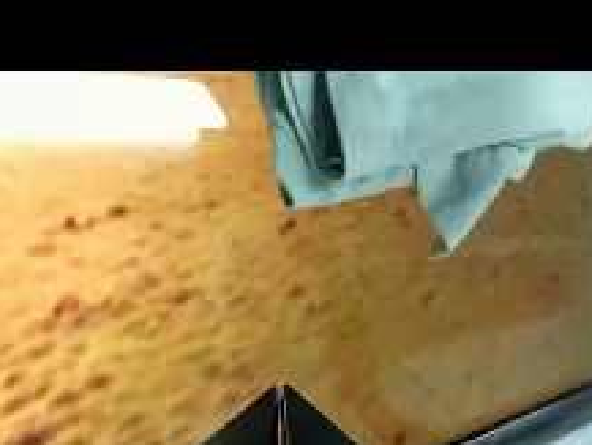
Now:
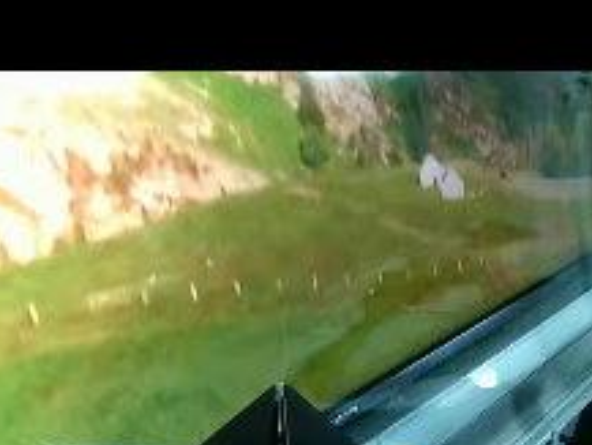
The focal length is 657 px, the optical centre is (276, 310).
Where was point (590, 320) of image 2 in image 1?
out of view
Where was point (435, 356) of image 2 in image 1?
[488, 436]
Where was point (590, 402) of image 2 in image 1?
out of view
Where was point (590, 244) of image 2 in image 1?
out of view
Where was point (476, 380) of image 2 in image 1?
out of view
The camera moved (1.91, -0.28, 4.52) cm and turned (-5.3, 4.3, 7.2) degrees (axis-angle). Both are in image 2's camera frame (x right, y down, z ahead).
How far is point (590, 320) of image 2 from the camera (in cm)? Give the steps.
Same point in image 1: out of view, so can't triangulate
Estimated depth ≈ 69.5 cm
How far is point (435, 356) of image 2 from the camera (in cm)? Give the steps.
Same point in image 1: (488, 436)
Lens distortion: small
With the camera's turn undone = (488, 436) rotated by (5.3, -4.3, -7.2) degrees = (443, 349)
Shift in x = 443 − 435 = 8 px, too small to triangulate
Estimated depth ≈ 53.9 cm
